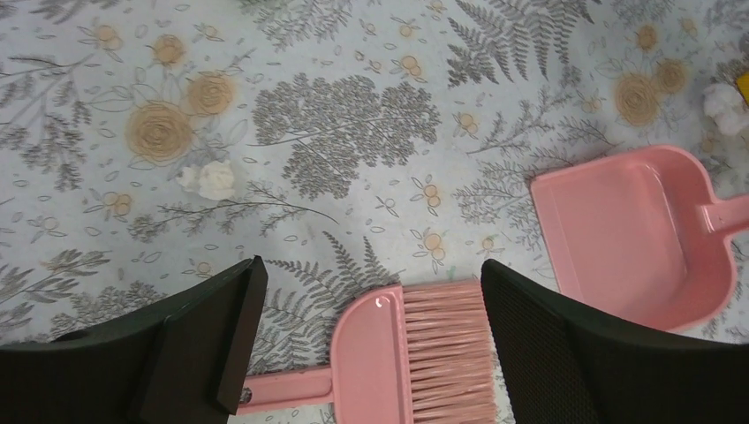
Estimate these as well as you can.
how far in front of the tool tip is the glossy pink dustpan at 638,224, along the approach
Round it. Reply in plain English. The glossy pink dustpan at 638,224 lies ahead of the gripper tips, along the gripper axis, by 11 centimeters.
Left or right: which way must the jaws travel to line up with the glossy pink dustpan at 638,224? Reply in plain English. Compared with the jaws, the glossy pink dustpan at 638,224 is off to the right.
